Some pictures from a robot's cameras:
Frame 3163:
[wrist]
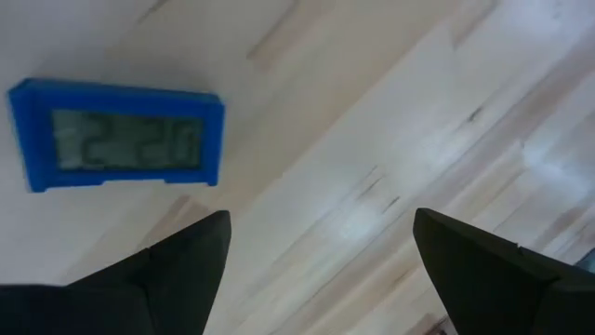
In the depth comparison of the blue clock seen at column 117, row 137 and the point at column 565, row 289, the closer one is the point at column 565, row 289.
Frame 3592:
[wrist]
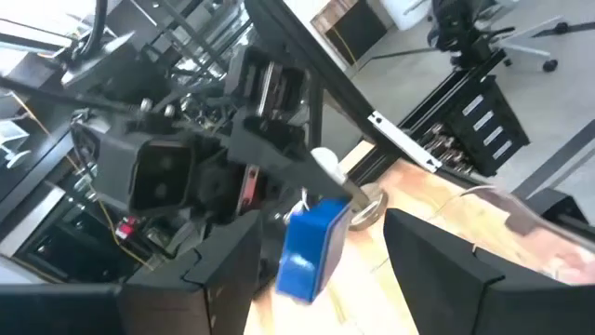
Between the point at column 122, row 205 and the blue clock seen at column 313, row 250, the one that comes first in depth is the blue clock seen at column 313, row 250.
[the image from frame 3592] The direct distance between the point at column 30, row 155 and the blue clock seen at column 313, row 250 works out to 5.62 m.
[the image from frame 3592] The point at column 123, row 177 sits 0.17 m from the camera.
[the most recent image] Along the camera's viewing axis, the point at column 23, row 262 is 4.32 m out.
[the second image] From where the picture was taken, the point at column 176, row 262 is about 0.07 m away.
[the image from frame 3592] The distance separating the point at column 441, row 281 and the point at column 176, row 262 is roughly 0.06 m.
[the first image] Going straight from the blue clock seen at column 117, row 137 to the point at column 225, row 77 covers 0.05 m.
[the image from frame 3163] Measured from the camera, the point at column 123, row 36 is 0.10 m away.
